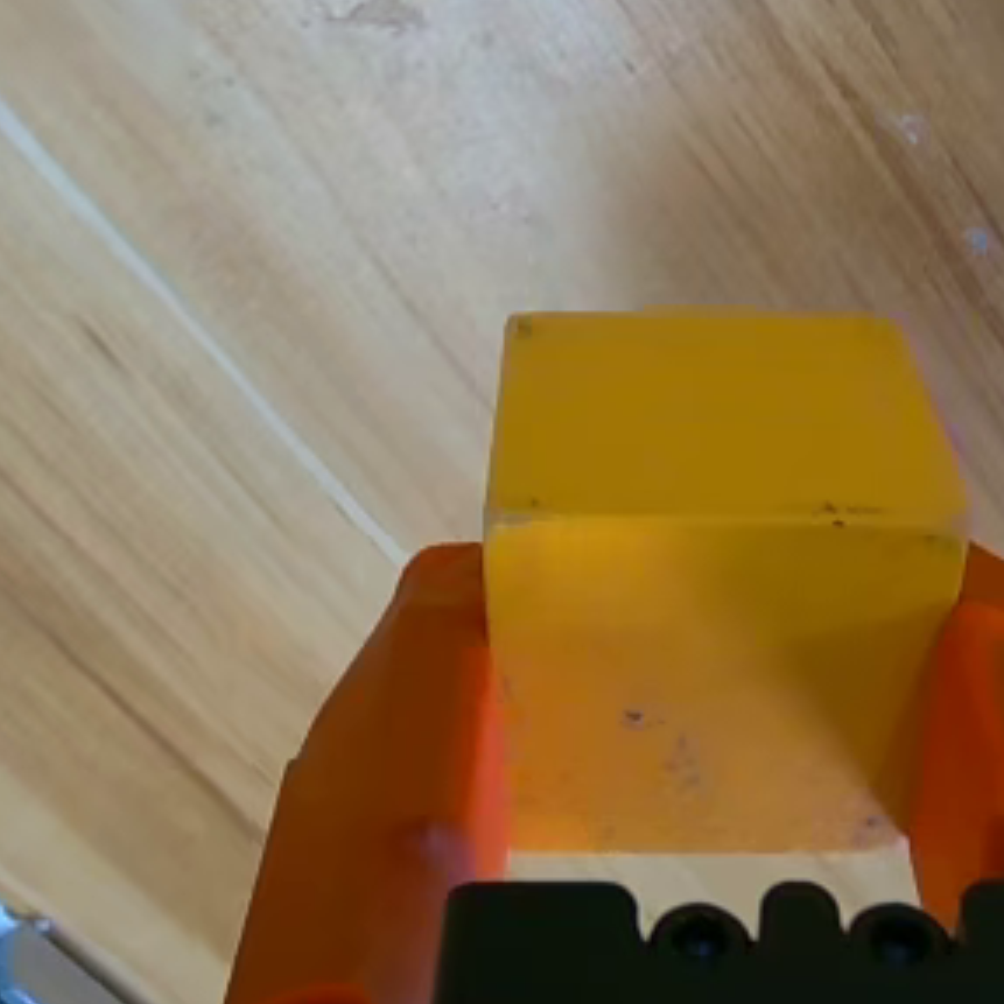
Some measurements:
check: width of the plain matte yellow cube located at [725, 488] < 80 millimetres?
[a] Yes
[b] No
a
